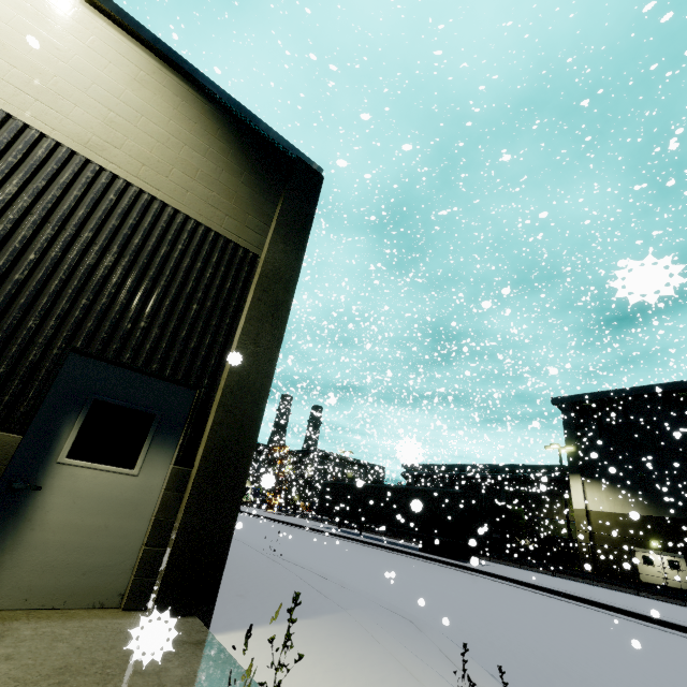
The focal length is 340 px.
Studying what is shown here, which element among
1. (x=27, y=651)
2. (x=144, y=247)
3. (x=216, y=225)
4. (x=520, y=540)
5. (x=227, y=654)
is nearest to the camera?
(x=27, y=651)

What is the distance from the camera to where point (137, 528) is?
4031 mm

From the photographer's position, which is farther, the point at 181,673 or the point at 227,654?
the point at 227,654

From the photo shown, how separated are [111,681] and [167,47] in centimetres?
805

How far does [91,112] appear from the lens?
4789 mm

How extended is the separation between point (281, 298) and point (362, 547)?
1963 centimetres

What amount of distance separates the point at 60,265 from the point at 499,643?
936cm

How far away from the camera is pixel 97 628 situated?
10.5 feet

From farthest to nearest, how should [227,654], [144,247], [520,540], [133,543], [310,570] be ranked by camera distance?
[520,540]
[310,570]
[144,247]
[133,543]
[227,654]

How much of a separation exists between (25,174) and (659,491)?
41.0 m

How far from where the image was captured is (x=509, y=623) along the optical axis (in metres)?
8.12

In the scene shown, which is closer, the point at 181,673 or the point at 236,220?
the point at 181,673

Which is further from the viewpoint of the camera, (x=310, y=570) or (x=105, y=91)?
(x=310, y=570)

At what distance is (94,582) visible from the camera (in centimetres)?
369

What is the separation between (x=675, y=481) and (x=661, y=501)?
1993 mm

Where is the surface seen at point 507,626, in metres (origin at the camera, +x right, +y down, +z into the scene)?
(3.72, 6.42, 7.80)

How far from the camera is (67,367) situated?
400cm

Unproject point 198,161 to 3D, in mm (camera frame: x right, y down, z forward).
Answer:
(-2388, -2988, 5641)

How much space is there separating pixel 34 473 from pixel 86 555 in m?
1.03

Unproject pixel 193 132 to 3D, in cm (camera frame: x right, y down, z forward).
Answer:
(-250, -352, 573)

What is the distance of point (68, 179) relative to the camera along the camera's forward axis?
4391 mm

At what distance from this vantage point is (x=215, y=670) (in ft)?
9.20

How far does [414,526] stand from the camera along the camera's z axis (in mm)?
21734
